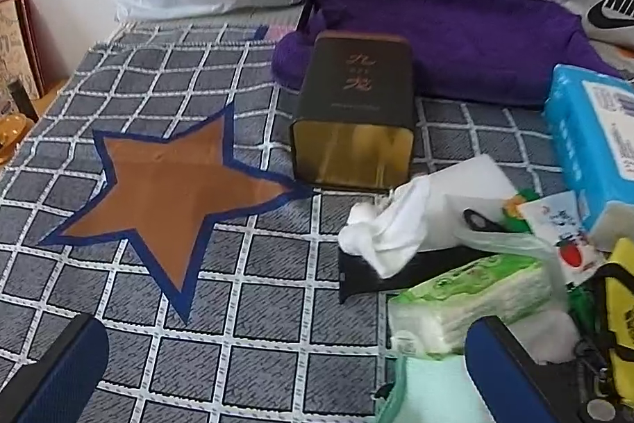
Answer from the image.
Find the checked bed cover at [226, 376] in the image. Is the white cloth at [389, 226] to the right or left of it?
Right

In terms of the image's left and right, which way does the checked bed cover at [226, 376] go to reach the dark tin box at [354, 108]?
Right

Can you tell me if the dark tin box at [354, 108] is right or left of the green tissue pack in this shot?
Left

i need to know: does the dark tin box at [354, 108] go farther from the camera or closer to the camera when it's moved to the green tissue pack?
Closer

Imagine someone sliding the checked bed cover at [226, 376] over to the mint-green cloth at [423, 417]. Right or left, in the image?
Right

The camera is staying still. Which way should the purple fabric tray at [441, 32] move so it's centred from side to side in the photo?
Left

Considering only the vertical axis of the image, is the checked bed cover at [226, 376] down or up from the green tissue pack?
Down

